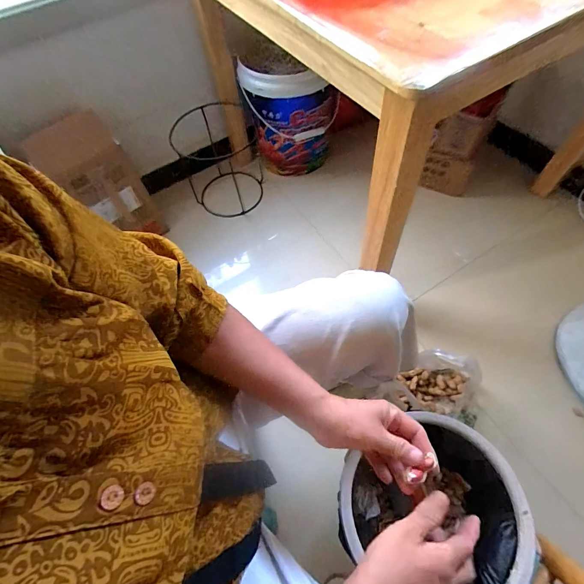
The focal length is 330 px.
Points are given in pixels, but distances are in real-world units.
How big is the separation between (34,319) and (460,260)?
1072mm

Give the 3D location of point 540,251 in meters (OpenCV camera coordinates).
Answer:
(0.770, -0.124, 1.025)

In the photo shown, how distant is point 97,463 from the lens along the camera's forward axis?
0.20 m

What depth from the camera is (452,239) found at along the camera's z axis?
3.417 feet

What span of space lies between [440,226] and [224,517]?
996 mm

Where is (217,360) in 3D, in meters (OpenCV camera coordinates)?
(-0.082, 0.075, 0.365)

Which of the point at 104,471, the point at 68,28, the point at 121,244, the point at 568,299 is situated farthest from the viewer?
the point at 568,299

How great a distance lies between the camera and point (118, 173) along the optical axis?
3.010ft

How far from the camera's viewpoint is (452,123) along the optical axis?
1.00 metres

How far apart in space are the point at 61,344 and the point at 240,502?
264 millimetres

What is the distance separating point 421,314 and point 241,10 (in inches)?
33.06

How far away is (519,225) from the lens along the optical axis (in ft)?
3.55

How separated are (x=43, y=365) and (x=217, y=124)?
3.867ft

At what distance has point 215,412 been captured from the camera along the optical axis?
371 mm

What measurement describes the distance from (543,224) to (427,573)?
3.828ft

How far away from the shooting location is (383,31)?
51.0cm

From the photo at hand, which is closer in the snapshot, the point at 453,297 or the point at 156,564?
the point at 156,564

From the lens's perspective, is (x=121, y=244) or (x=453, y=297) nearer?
(x=121, y=244)

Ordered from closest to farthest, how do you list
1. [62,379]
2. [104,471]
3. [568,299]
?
[62,379] → [104,471] → [568,299]

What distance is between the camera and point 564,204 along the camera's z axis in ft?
3.70

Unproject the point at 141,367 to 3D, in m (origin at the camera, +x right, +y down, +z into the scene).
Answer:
(-0.104, 0.052, 0.230)

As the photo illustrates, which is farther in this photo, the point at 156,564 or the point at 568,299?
the point at 568,299

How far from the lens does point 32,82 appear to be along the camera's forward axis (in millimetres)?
773
